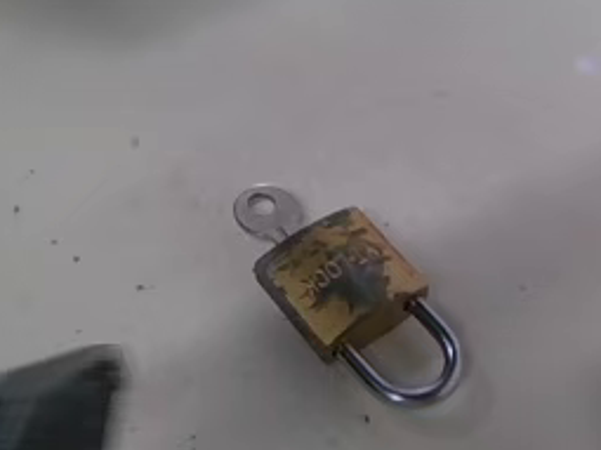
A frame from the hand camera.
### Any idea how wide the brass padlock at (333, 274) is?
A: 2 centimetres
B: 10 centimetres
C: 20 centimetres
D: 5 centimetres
A

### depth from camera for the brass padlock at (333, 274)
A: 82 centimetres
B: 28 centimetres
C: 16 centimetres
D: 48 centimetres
C

